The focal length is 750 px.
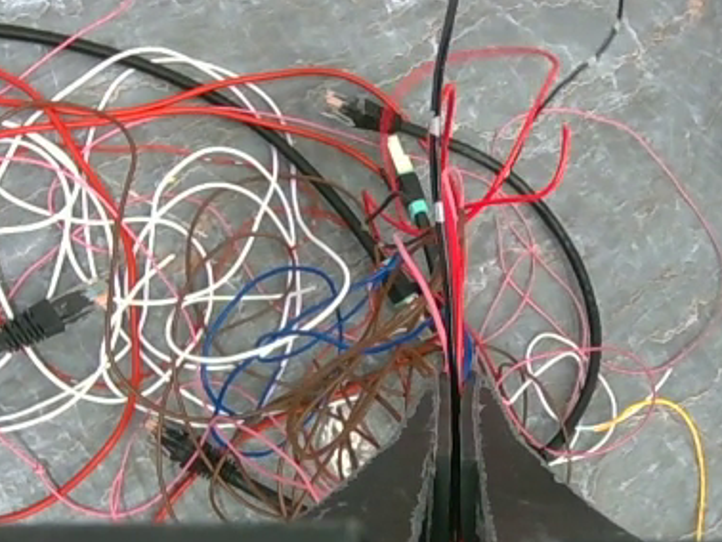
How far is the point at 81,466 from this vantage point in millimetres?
323

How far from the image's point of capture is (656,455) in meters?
0.399

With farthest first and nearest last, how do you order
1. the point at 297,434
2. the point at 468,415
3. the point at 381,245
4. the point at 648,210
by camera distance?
the point at 648,210 → the point at 381,245 → the point at 297,434 → the point at 468,415

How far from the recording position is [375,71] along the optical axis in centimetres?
39.6

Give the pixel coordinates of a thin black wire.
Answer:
[442, 50]

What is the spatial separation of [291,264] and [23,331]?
11.3 cm

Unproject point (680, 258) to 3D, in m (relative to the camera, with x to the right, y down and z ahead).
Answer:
(0.192, -0.008, 0.429)

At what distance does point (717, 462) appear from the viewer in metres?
0.409

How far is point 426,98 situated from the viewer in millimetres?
402

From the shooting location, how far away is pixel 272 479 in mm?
339

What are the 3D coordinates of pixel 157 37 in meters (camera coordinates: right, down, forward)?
(-0.093, -0.109, 0.368)

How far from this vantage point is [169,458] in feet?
1.086

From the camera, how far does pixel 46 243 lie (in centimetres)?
33.4

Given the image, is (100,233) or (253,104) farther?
(253,104)

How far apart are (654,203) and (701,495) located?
173mm

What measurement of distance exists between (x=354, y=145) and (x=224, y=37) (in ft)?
0.262

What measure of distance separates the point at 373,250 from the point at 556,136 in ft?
0.446

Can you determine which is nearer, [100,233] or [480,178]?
[100,233]
